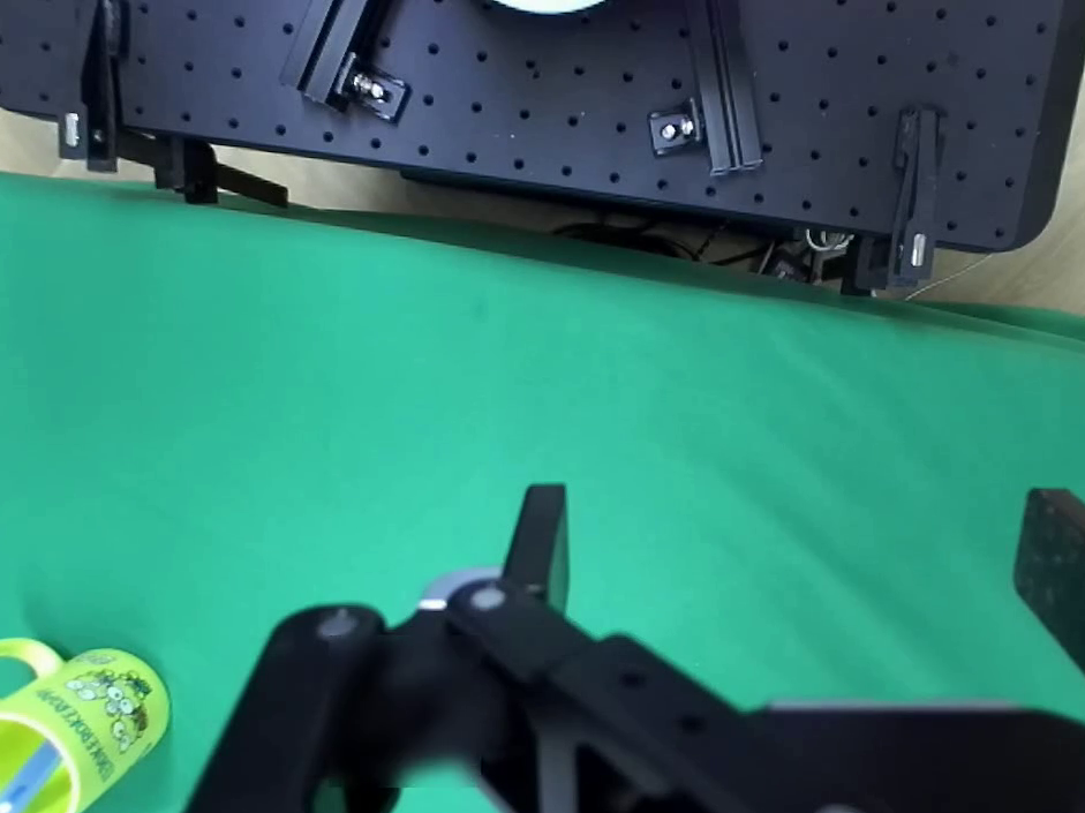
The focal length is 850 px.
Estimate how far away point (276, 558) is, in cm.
57.9
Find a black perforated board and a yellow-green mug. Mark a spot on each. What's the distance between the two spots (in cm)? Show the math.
Black perforated board: at (536, 88), depth: about 52.0 cm
Yellow-green mug: at (90, 707), depth: about 53.3 cm
Offset in the image plane: about 47.8 cm
Depth offset = 53.3 - 52.0 = 1.3 cm
Total distance = sqrt(offset in the image plane^2 + depth offset^2) = sqrt(47.8^2 + 1.3^2) = 47.8 cm
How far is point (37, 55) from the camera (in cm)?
53.0
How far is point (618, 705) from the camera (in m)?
0.09
